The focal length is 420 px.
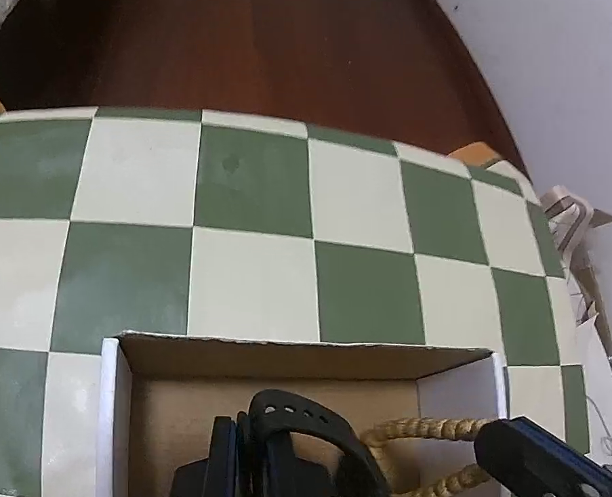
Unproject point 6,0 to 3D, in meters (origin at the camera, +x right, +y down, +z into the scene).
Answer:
(-0.343, -0.334, 0.347)

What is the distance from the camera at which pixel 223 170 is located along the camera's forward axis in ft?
0.865

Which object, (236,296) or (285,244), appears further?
(285,244)

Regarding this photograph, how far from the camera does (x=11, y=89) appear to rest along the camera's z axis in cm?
73.8

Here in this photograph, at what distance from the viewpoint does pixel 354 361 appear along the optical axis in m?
0.186

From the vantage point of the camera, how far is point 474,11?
1229 mm

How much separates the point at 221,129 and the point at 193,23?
94.1cm

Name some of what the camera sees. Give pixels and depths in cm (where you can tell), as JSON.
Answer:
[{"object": "open cardboard box", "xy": [133, 402]}, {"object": "black watch strap", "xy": [302, 419], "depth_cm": 11.8}, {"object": "green-and-white checkered table", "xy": [133, 259], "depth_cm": 21.9}]

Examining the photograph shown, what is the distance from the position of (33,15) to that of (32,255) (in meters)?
1.129

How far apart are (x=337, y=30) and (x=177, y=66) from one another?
55.2 centimetres

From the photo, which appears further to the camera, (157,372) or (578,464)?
(157,372)

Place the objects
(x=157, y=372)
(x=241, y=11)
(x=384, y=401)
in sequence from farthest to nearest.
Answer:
(x=241, y=11), (x=384, y=401), (x=157, y=372)

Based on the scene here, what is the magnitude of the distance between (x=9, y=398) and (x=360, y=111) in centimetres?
101.1

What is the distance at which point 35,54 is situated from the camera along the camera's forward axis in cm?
80.3

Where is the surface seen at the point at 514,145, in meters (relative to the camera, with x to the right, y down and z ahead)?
(0.616, -0.322, 1.095)

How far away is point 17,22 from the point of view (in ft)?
2.749

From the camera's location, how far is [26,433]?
159 millimetres

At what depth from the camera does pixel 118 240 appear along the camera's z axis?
0.221m
